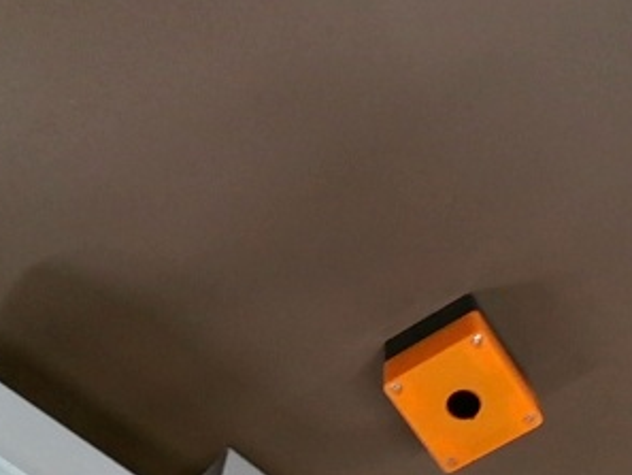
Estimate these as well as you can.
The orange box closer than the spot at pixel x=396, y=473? Yes
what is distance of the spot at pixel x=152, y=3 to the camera 51.0 cm
